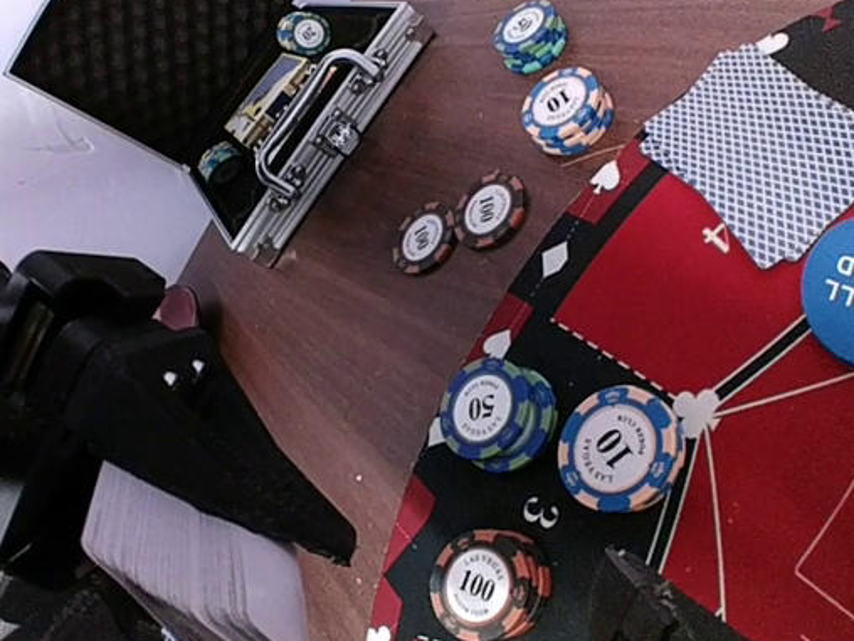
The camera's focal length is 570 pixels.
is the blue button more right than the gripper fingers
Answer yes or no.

Yes.

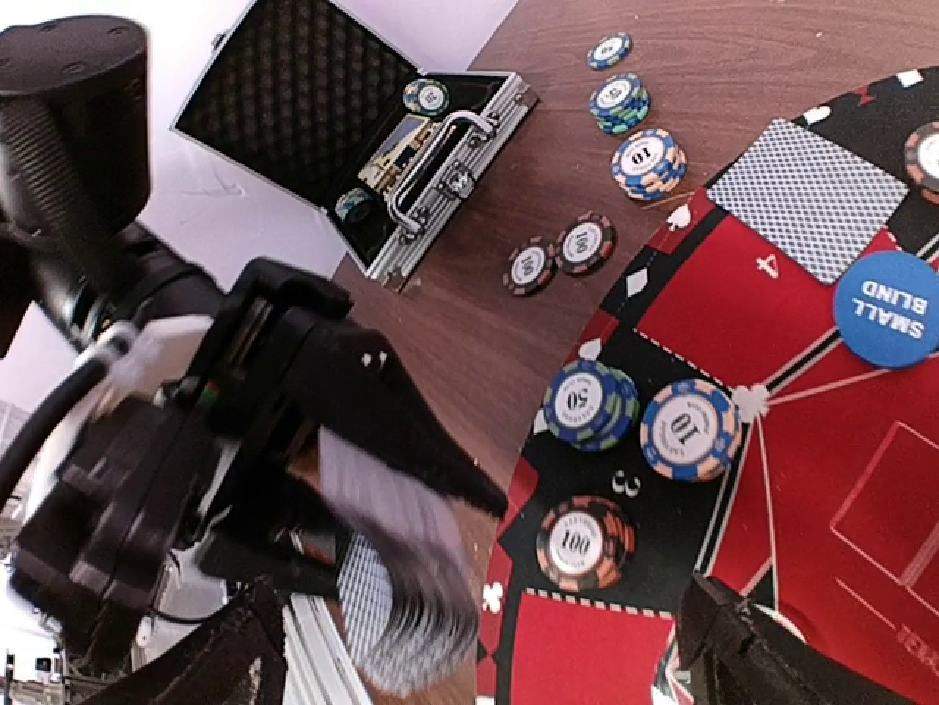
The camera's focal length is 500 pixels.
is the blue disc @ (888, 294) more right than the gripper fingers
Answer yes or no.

Yes.

